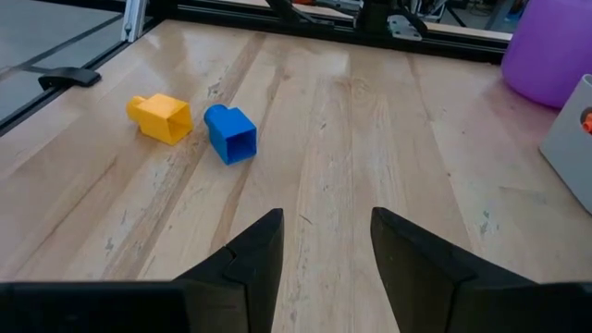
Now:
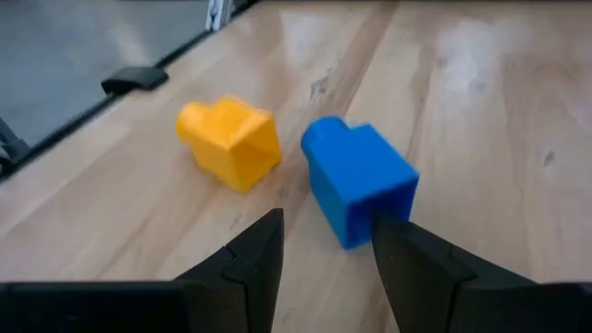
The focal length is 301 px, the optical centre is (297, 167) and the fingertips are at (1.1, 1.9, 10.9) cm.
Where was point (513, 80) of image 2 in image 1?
[320, 89]
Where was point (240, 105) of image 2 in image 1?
[168, 97]
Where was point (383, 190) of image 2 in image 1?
[240, 133]
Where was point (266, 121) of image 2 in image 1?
[185, 107]
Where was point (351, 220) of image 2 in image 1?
[228, 149]
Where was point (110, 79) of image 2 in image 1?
[48, 76]
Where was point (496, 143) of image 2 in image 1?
[303, 120]
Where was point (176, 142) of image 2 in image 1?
[123, 121]
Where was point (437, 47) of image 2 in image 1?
[285, 68]
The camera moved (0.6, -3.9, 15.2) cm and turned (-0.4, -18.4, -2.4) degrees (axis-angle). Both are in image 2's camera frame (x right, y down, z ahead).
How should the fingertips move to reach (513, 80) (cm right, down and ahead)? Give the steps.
Match in image 1: (320, 89)
Lens distortion: small
With the camera's turn undone = (320, 89) rotated by (0.4, 18.4, 2.4) degrees = (427, 83)
Disparity in x = 427 - 513 = -86 px
Pixels from centre = 427 - 297 = 130 px
Depth = (focal length · move right - pixels from centre · move ahead) / disparity = (301 · 0.6 - 130 · 15.2) / (-86) = (180.6 - 1976) / (-86) = -1795.4 / (-86) = 20.9 cm
Right of the camera ≈ 15.2 cm
Down from the camera ≈ -6.2 cm
From the fingertips = (right, down, depth) - fingertips = (15.2, -6.2, 20.9) - (1.1, 1.9, 10.9) = (14.1, -8.1, 10.0) cm
Between the fingers? no
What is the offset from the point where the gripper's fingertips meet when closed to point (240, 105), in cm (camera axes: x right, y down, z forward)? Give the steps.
Match in image 1: (168, 97)
Lens distortion: small
With the camera's turn undone = (168, 97) rotated by (0.4, 18.4, 2.4) degrees = (274, 97)
Disparity in x = 274 - 240 = 34 px
Pixels from centre = 274 - 297 = -23 px
Depth = (focal length · move right - pixels from centre · move ahead) / disparity = (301 · 0.6 - (-23) · 15.2) / 34 = (180.6 - (-349.6)) / 34 = 530.2 / 34 = 15.6 cm
Right of the camera = (x - centre x) · depth / focal length = (240 - 297) · 15.6 / 301 = -3.0 cm
Down from the camera = (y - centre y) · depth / focal length = (105 - 167) · 15.6 / 301 = -3.2 cm
From the fingertips = (right, down, depth) - fingertips = (-3.0, -3.2, 15.6) - (1.1, 1.9, 10.9) = (-4.1, -5.1, 4.7) cm
Between the fingers? no
